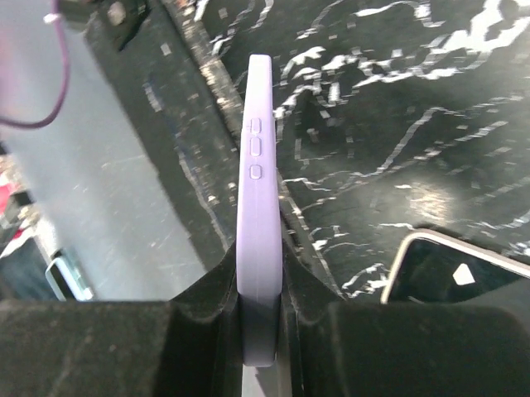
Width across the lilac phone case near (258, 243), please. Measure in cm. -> 1.2 centimeters
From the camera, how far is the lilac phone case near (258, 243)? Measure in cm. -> 8.9 centimeters
